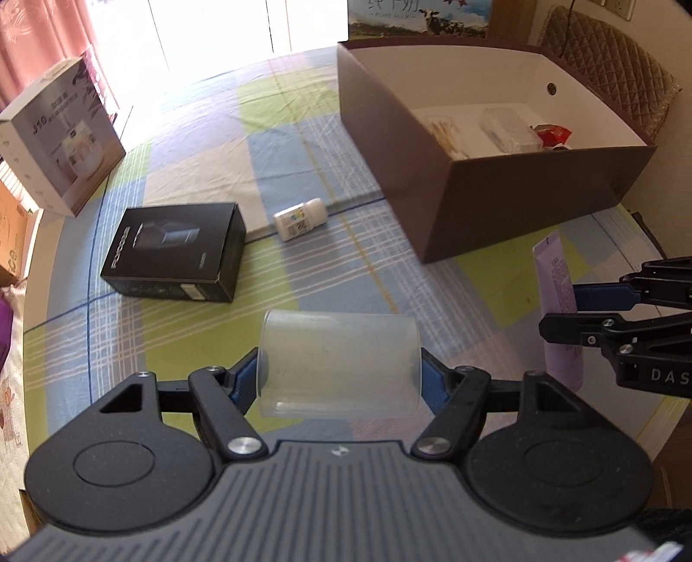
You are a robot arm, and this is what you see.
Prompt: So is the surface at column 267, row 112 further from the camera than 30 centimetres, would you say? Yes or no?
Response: yes

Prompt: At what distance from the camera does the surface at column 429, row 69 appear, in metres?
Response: 0.353 metres

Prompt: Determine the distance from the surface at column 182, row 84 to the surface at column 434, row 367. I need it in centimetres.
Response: 66.0 centimetres

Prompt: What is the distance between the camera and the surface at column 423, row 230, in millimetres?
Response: 254 millimetres

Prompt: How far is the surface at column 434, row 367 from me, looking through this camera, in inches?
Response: 4.7 inches

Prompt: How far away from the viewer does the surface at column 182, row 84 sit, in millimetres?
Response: 499 millimetres

